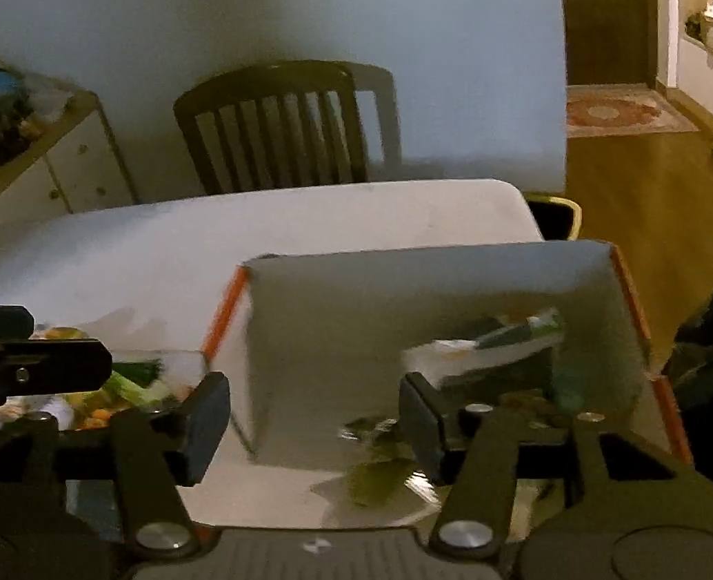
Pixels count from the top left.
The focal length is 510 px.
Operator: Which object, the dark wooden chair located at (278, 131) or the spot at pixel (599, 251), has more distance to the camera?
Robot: the dark wooden chair located at (278, 131)
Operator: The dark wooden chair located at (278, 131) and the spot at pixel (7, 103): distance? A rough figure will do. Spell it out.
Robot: seventy-seven centimetres
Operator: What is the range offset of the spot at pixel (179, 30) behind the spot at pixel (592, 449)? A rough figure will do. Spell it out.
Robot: one hundred five centimetres
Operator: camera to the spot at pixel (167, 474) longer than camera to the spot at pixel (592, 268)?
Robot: no
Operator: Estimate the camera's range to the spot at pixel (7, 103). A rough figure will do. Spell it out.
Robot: one hundred ten centimetres
